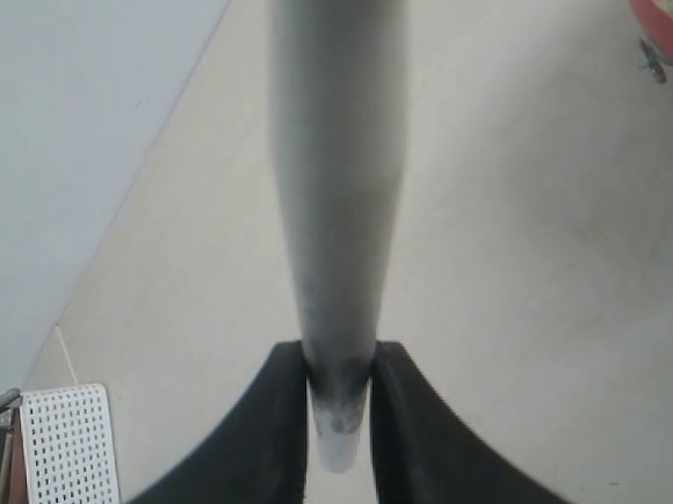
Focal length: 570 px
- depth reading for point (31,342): 28.7 inches.
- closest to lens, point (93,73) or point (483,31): Point (483,31).
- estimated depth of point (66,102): 19.1 inches.
